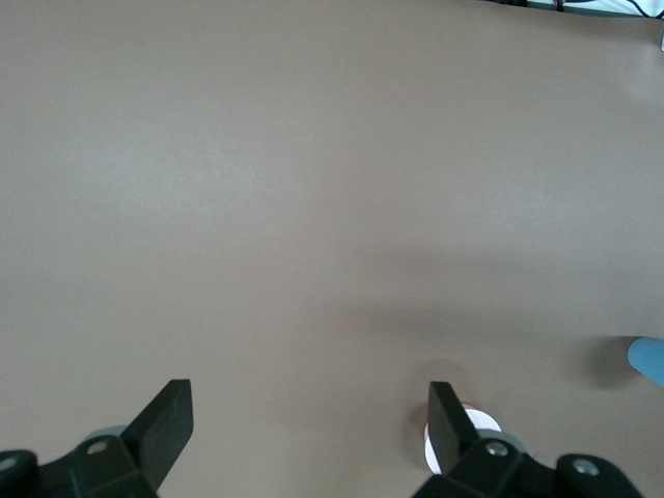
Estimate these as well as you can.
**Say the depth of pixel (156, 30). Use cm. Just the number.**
56.0

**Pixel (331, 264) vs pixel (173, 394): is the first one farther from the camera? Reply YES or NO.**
YES

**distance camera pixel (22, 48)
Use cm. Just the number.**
55.3

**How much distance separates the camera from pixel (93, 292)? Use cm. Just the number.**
58.6

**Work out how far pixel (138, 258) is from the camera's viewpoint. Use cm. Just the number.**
58.5

